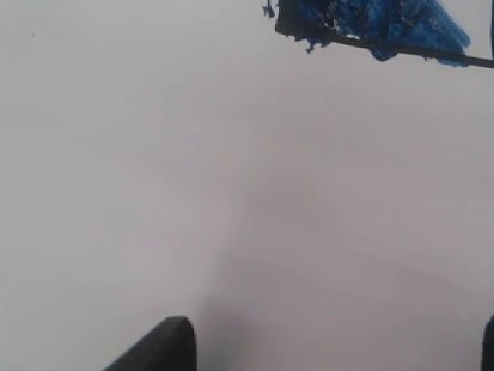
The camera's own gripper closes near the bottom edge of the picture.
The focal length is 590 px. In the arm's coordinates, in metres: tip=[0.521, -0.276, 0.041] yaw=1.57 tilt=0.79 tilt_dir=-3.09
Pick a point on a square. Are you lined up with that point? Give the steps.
Square: pixel (430, 7)
Where the gripper would land if it went straight down: (341, 366)
Gap right in the picture ≈ 0.025 m
Gap up in the picture ≈ 0.094 m
Picture right, in the arm's axes = (cos(yaw), sin(yaw)) = (cos(1.57), sin(1.57)) = (0.001, 1.000)
Picture up, in the arm's axes = (-sin(yaw), cos(yaw)) = (-1.000, 0.001)
Move = gap right × picture right + gap up × picture up = 0.025 × (0.001, 1.000) + 0.094 × (-1.000, 0.001) = (-0.094, 0.025) m
Target = tip + move = (0.521, -0.276) + (-0.094, 0.025) = (0.427, -0.251) m
Distance to move = √((-0.094)² + 0.025²) = 0.097 m
Lined up (within 0.02 m)? 0.097 ≥ 0.02, so no
